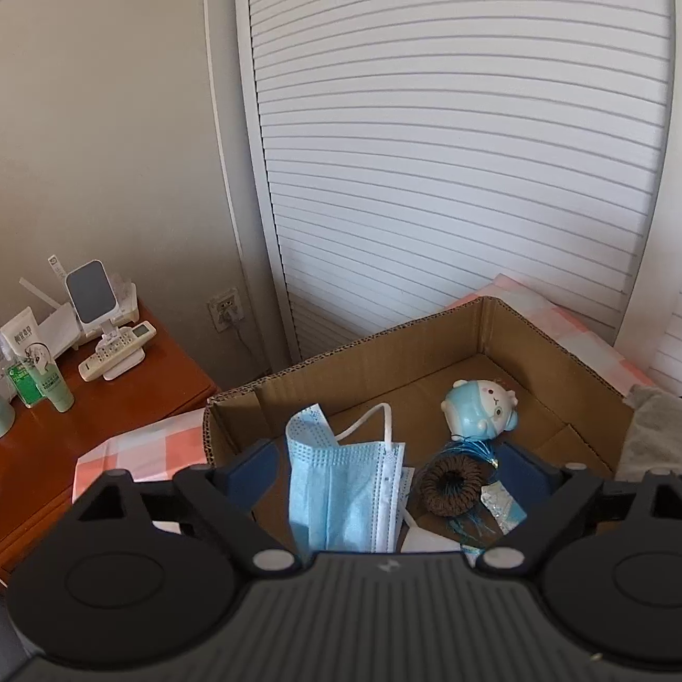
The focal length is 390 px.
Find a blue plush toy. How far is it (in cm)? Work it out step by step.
Pixel: (480, 409)
Edges: (441, 410), (517, 410)
Span in the image = 517 - 441 = 76 px
Physical span ≈ 5.5 cm
Distance from the camera = focal length * physical span / span in the image = 390 * 5.5 / 76 = 28.2 cm
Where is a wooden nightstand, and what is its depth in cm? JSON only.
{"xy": [104, 415], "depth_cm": 40.6}
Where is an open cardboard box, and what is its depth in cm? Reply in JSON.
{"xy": [374, 341], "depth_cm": 29.7}
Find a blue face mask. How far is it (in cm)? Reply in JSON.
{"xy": [341, 488], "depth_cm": 20.9}
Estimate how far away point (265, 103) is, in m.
0.621
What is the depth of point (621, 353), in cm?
38.9
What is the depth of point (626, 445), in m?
0.143
